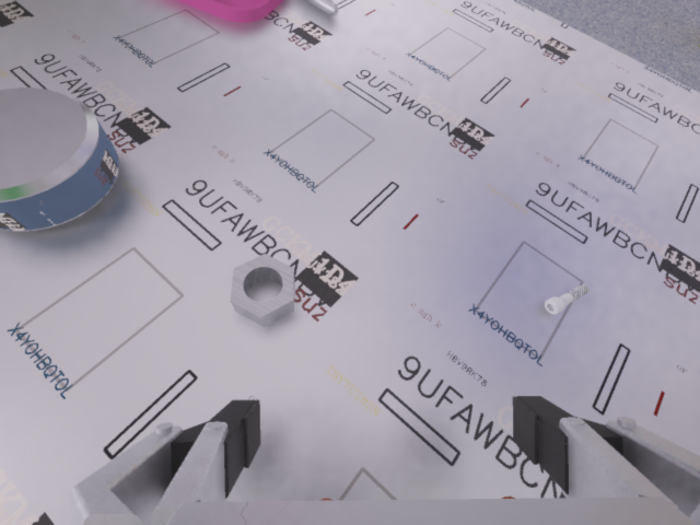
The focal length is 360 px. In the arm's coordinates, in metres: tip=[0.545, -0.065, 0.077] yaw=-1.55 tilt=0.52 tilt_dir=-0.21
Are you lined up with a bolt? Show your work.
Bolt: at (566, 299)
Going straight down, the gripper lands at: (366, 428)
Offset right in the image ~ 0.123 m
Offset up in the image ~ 0.069 m
Image right, in the arm's axes = (cos(yaw), sin(yaw)) = (cos(-1.55), sin(-1.55)) = (0.021, -1.000)
Image up, in the arm's axes = (-sin(yaw), cos(yaw)) = (1.000, 0.021)
Move = offset right * image right + offset up * image up = 0.123 * (0.021, -1.000) + 0.069 * (1.000, 0.021) = (0.072, -0.122) m
Goal = tip + move = (0.545, -0.065) + (0.072, -0.122) = (0.617, -0.187) m
Distance to move = sqrt(0.072**2 + (-0.122)**2) = 0.142 m
Lined up (within 0.02 m)? 0.142 >= 0.02, so no
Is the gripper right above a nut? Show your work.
Nut: at (255, 276)
Going straight down, the gripper lands at: (366, 428)
Offset right in the image ~ -0.061 m
Offset up in the image ~ 0.077 m
Image right, in the arm's axes = (cos(yaw), sin(yaw)) = (cos(-1.55), sin(-1.55)) = (0.021, -1.000)
Image up, in the arm's axes = (-sin(yaw), cos(yaw)) = (1.000, 0.021)
Move = offset right * image right + offset up * image up = -0.061 * (0.021, -1.000) + 0.077 * (1.000, 0.021) = (0.076, 0.063) m
Goal = tip + move = (0.545, -0.065) + (0.076, 0.063) = (0.621, -0.002) m
Distance to move = sqrt(0.076**2 + 0.063**2) = 0.099 m
Lined up (within 0.02 m)? 0.099 >= 0.02, so no
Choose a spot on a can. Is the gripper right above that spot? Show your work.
Can: at (50, 159)
Going straight down, the gripper lands at: (366, 428)
Offset right in the image ~ -0.170 m
Offset up in the image ~ 0.129 m
Image right, in the arm's axes = (cos(yaw), sin(yaw)) = (cos(-1.55), sin(-1.55)) = (0.021, -1.000)
Image up, in the arm's axes = (-sin(yaw), cos(yaw)) = (1.000, 0.021)
Move = offset right * image right + offset up * image up = -0.170 * (0.021, -1.000) + 0.129 * (1.000, 0.021) = (0.125, 0.173) m
Goal = tip + move = (0.545, -0.065) + (0.125, 0.173) = (0.670, 0.108) m
Distance to move = sqrt(0.125**2 + 0.173**2) = 0.213 m
Lined up (within 0.02 m)? 0.213 >= 0.02, so no
